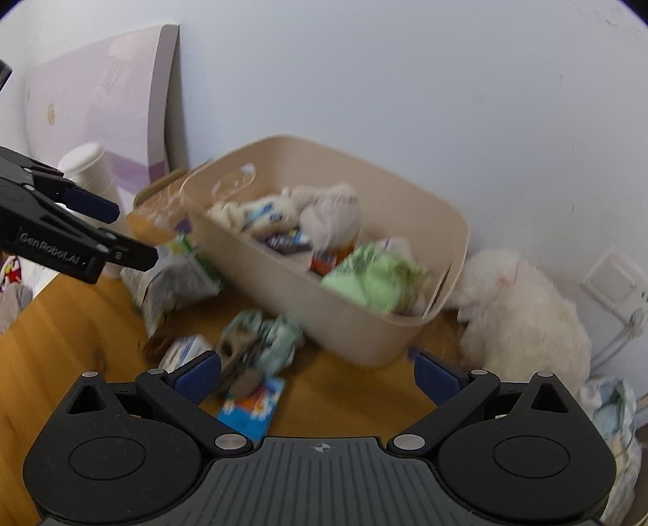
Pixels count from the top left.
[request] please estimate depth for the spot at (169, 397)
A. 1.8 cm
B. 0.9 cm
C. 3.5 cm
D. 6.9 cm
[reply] D
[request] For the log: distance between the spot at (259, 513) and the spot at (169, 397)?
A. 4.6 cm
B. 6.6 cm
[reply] A
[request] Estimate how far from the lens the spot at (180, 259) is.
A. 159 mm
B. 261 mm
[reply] B
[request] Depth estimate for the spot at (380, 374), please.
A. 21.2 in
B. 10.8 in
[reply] B
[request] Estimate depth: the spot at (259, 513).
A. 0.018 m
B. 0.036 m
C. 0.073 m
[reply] B
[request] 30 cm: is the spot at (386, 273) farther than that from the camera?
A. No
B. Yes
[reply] A
